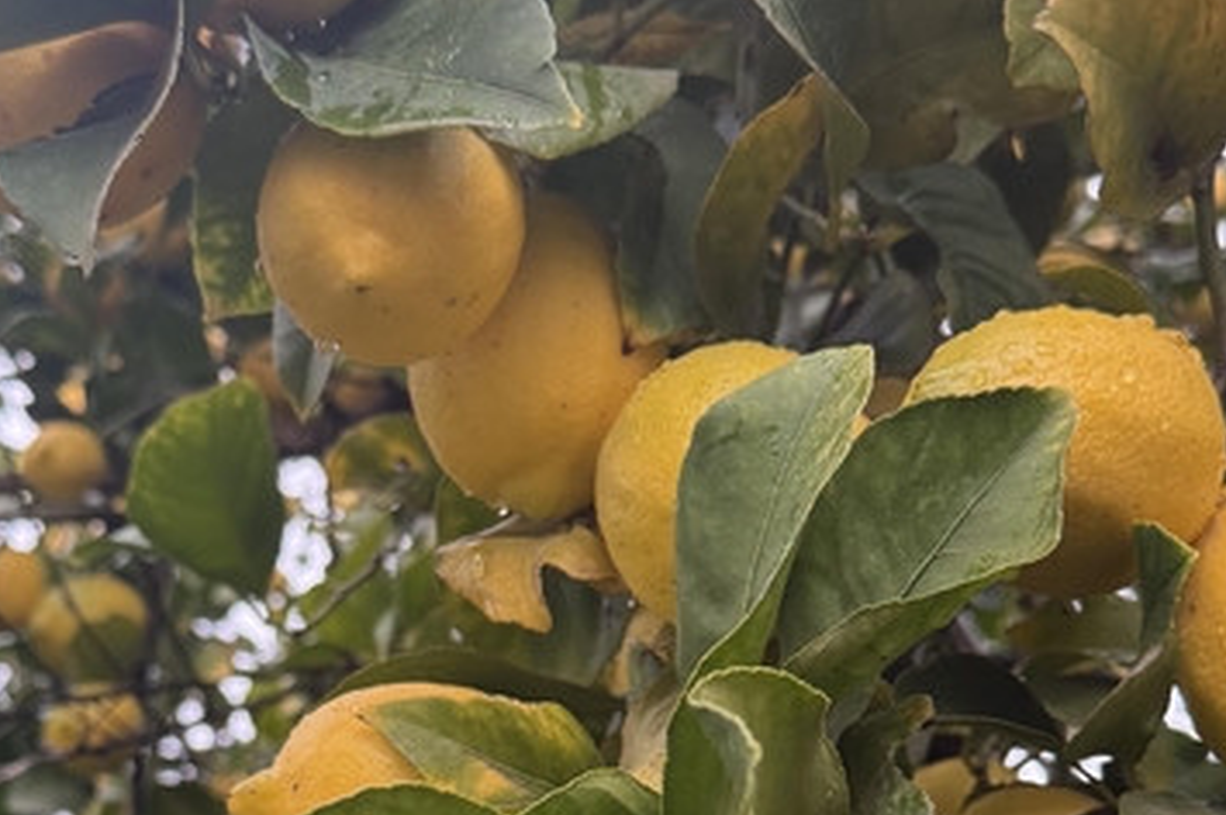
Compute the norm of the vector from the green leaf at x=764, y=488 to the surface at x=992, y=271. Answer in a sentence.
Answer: The distance from the green leaf at x=764, y=488 to the surface at x=992, y=271 is 6.6 inches.
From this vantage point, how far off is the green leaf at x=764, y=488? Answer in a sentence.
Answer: Relative to the camera, the green leaf at x=764, y=488 sits at a depth of 17.9 inches.
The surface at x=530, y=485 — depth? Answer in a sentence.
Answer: The surface at x=530, y=485 has a depth from the camera of 22.3 inches.
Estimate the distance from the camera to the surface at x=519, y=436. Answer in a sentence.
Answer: The camera sees the surface at x=519, y=436 at a depth of 21.9 inches.
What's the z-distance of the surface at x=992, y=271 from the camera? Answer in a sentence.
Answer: The distance between the lens and the surface at x=992, y=271 is 23.4 inches.
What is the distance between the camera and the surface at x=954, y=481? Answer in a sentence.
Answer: Seen from the camera, the surface at x=954, y=481 lies at a depth of 17.9 inches.
